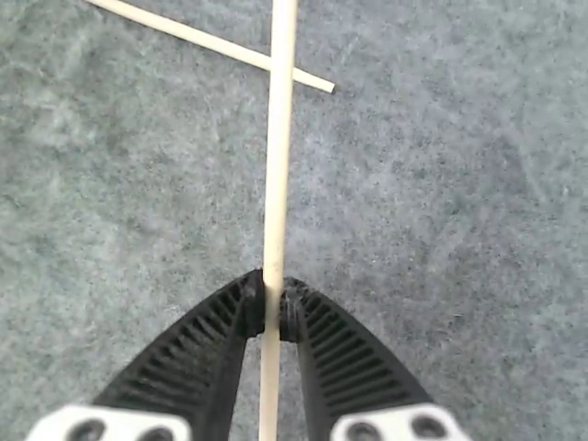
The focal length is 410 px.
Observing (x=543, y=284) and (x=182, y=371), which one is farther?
(x=543, y=284)

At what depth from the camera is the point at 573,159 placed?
18.3cm

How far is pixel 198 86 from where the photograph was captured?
0.179m

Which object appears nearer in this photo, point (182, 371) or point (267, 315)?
point (182, 371)

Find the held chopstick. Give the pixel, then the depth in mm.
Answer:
[277, 138], 118 mm

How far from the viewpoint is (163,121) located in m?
0.173

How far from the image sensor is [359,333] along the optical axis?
10.2cm

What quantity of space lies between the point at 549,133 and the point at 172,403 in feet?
0.612

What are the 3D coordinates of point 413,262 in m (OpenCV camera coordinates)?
(0.044, 0.016, 0.165)

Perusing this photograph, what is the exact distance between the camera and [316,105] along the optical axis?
18.1 cm

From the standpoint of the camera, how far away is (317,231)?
0.166 m

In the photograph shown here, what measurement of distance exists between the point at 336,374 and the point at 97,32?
177 millimetres

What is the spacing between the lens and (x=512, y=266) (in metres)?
0.167

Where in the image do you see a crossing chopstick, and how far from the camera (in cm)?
(212, 44), 18.4 cm

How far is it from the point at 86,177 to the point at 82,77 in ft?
0.150

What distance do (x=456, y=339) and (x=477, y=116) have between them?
98mm

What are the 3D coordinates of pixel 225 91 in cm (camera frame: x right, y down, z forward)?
(-3.3, -5.6, 17.9)

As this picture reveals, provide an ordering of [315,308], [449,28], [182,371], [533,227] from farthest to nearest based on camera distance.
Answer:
[449,28] → [533,227] → [315,308] → [182,371]

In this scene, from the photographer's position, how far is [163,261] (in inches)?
6.21
